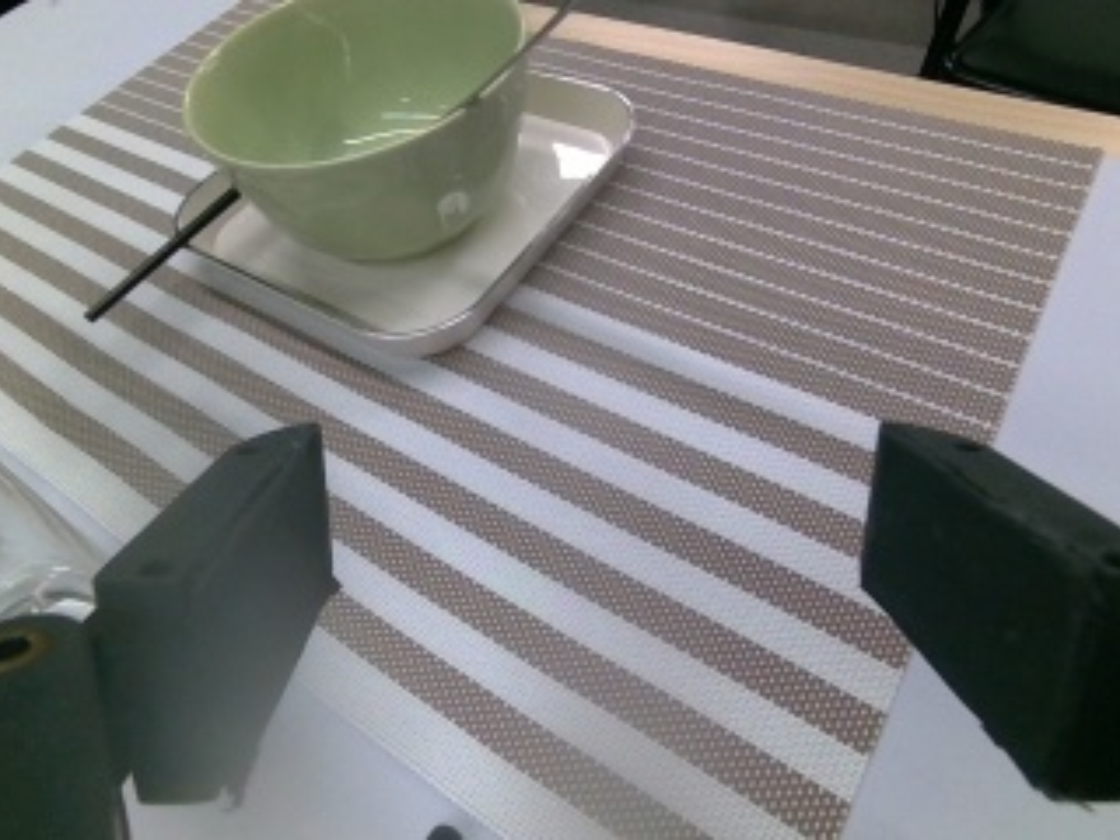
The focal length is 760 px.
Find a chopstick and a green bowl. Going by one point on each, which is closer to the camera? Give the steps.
Chopstick: pixel (106, 302), depth ≈ 27.3 cm
Green bowl: pixel (334, 131), depth ≈ 31.6 cm
Compare the depths: 27.3 < 31.6
Answer: chopstick
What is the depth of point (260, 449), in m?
0.081
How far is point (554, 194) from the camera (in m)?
0.302
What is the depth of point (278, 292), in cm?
27.1
